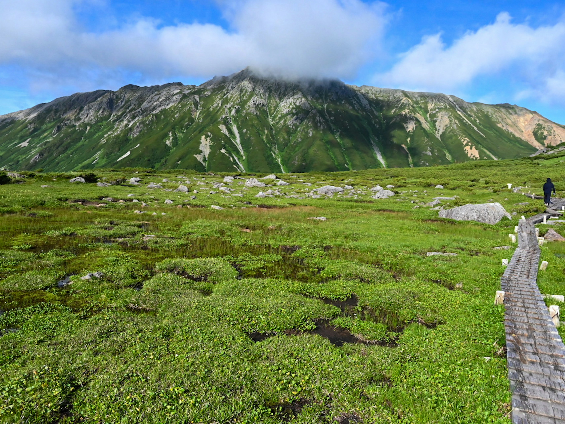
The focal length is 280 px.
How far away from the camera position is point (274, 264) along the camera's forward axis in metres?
24.9

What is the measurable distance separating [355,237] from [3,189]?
213 feet

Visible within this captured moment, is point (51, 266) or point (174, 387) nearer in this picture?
point (174, 387)

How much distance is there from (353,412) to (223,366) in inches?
201

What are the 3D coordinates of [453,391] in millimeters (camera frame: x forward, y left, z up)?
(9682, -6188, -6519)

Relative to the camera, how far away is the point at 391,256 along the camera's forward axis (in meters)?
27.0

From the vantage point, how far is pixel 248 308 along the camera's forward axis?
16043mm

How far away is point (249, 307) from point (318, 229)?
22467 mm

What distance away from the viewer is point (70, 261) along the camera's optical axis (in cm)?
2258

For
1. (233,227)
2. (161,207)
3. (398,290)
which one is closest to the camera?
(398,290)

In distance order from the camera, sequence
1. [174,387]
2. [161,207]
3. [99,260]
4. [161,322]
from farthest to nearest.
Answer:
[161,207] > [99,260] > [161,322] > [174,387]

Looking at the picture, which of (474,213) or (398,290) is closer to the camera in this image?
(398,290)

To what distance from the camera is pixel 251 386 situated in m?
10.1

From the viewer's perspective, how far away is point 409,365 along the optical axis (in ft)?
37.0

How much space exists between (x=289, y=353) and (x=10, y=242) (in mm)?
28360

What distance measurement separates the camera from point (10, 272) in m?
19.6

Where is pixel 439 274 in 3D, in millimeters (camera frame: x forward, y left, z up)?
(22095, -12962, -5126)

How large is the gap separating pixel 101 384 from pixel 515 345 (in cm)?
1659

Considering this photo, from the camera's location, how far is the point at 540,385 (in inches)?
373

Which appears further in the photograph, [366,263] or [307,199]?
[307,199]

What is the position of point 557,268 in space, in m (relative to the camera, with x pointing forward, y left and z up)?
(21.31, -22.40, -4.57)

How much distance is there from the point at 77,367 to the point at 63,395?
1384mm

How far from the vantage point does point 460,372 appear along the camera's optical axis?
1057 cm
